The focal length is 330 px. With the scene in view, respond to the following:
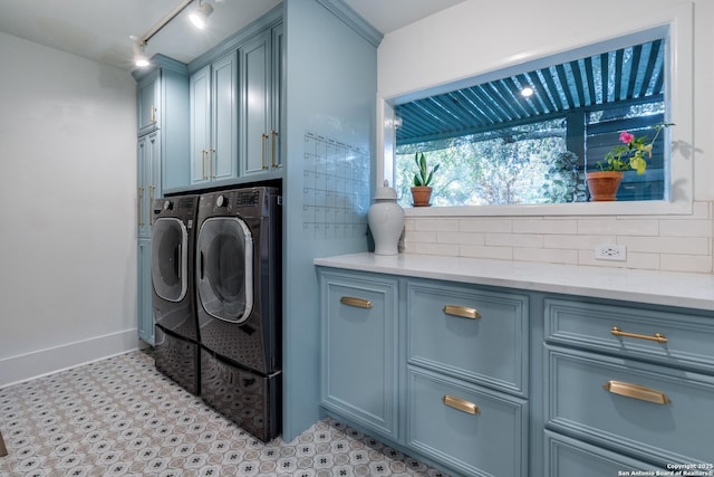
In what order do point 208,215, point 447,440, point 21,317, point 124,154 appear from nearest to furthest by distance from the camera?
point 447,440 → point 208,215 → point 21,317 → point 124,154

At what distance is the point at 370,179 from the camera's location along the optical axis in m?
2.25

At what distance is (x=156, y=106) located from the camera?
8.85 feet

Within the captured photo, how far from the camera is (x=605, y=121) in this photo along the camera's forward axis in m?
2.08

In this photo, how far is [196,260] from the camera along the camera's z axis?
1.99 m

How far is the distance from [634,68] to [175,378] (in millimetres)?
3897

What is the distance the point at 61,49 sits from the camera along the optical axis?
2.54m

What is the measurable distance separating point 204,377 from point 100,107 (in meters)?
2.40

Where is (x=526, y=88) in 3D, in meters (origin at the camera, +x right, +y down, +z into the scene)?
(1.37, -1.21, 2.67)

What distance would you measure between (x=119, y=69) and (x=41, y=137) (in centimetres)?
86

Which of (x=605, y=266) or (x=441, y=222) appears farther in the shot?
(x=441, y=222)

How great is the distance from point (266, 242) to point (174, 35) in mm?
1799

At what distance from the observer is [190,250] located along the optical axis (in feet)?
6.84

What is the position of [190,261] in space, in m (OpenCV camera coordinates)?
(-1.06, 0.15, 2.09)

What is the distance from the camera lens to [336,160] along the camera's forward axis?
1.96 metres

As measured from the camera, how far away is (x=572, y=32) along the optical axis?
1.62 metres

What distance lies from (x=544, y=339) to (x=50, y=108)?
11.7 ft

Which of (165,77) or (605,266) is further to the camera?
(165,77)

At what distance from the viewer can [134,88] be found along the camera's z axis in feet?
9.67

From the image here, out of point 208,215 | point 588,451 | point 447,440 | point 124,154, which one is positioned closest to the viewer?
point 588,451

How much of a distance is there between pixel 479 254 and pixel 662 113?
1.11 metres

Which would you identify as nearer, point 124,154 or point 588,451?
point 588,451

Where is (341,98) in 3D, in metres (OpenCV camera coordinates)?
(-0.09, -0.85, 2.00)
